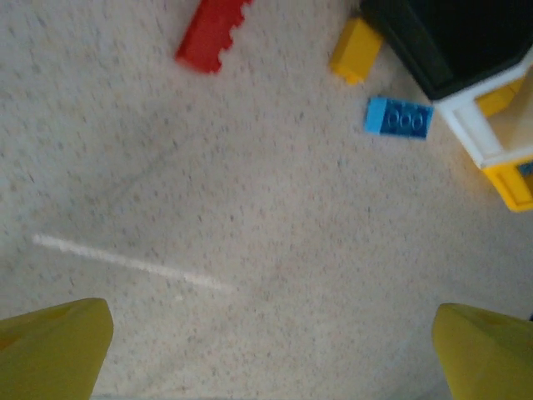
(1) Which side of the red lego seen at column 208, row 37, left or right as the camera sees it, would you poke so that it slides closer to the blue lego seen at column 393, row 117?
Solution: left
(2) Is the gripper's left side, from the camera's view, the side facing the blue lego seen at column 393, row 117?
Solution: no
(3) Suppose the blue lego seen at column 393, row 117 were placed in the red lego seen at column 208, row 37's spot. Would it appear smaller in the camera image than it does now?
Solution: no
